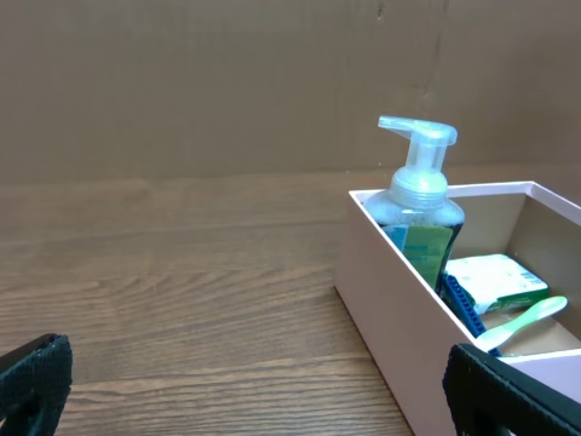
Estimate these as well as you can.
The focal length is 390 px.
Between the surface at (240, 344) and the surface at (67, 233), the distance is 10.7 inches.
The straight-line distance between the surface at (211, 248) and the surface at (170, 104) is 9.4 inches.
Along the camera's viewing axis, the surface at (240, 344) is 12.6 inches out.
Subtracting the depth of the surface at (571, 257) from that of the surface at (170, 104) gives 7.6 inches.
